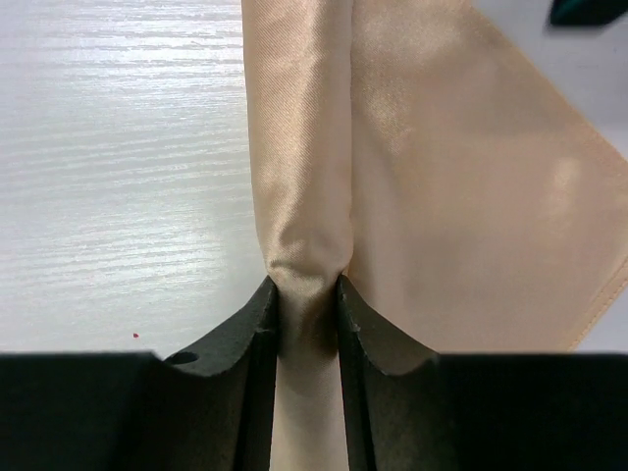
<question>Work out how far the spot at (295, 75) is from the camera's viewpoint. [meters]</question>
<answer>Roughly 0.125 metres.</answer>
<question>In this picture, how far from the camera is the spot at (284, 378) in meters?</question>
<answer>Roughly 0.136 metres.</answer>
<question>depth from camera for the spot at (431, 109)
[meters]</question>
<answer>Roughly 0.153 metres.</answer>
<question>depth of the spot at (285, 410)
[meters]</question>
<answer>Roughly 0.142 metres.</answer>
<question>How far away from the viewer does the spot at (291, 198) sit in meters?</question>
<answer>Roughly 0.126 metres.</answer>
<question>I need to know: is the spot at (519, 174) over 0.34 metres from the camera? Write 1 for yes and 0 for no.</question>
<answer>0</answer>
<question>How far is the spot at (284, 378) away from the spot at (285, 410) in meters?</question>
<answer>Roughly 0.015 metres.</answer>
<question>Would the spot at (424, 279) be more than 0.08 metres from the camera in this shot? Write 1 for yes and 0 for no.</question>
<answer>1</answer>
